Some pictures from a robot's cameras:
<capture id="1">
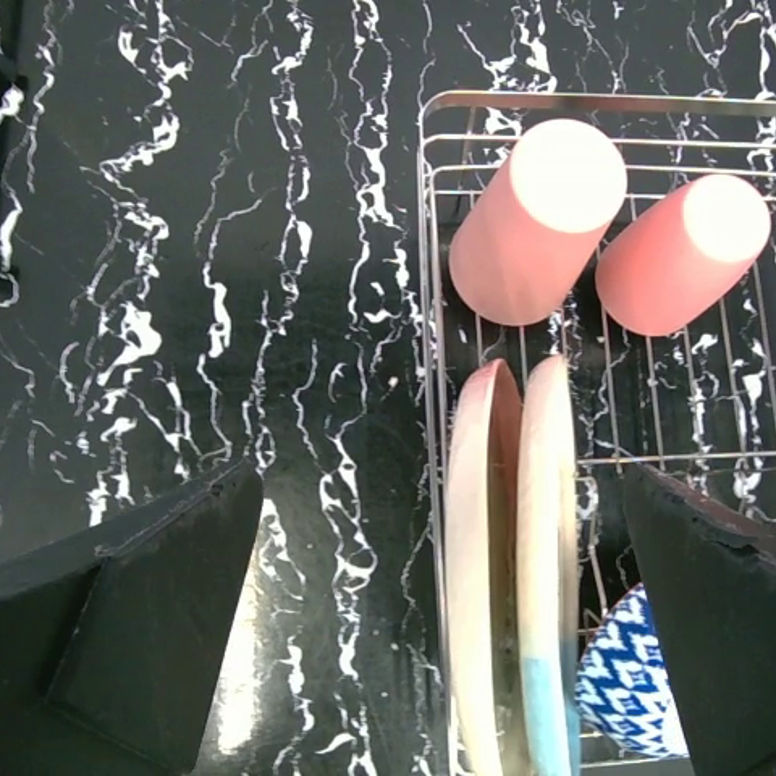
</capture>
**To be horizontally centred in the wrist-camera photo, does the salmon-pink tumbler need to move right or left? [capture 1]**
left

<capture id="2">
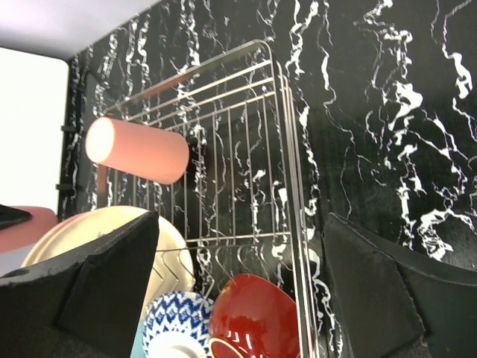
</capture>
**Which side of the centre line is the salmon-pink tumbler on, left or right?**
left

